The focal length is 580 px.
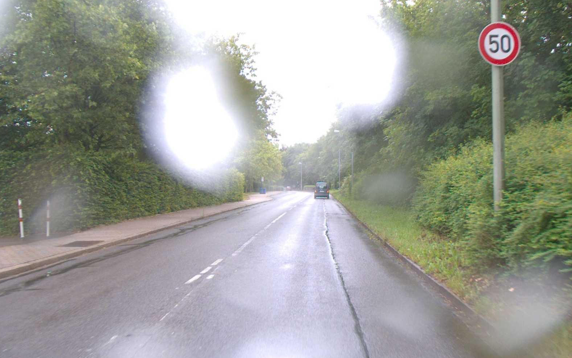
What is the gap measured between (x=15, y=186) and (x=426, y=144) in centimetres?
1361

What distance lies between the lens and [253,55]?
140 feet

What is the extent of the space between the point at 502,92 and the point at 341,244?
7590 millimetres

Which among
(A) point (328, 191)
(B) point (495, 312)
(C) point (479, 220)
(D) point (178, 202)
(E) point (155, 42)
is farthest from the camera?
(A) point (328, 191)

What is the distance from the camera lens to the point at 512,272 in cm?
753

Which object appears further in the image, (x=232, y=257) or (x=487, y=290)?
(x=232, y=257)

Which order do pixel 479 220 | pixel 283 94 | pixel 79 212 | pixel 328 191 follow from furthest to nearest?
1. pixel 328 191
2. pixel 283 94
3. pixel 79 212
4. pixel 479 220

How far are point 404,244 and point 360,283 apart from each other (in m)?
3.94

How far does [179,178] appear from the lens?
3107 cm

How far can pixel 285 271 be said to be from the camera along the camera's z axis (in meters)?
10.2

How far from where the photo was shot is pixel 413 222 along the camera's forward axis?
51.7 ft

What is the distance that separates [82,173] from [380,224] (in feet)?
31.2

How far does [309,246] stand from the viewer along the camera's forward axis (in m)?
14.3

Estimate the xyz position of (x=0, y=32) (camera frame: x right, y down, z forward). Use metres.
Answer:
(-8.65, -4.24, 18.18)

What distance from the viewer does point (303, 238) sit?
16.0 meters

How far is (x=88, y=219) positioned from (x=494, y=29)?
48.9 feet

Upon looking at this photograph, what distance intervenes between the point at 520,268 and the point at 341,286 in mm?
2540

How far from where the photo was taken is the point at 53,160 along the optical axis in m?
18.9

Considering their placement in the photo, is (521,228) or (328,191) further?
(328,191)

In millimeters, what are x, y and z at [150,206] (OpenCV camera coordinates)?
(-6030, 1181, 26305)

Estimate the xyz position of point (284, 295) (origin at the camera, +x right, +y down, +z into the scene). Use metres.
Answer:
(-0.02, 1.55, 8.14)

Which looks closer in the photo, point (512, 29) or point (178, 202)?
point (512, 29)

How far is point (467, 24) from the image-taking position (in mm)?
8169
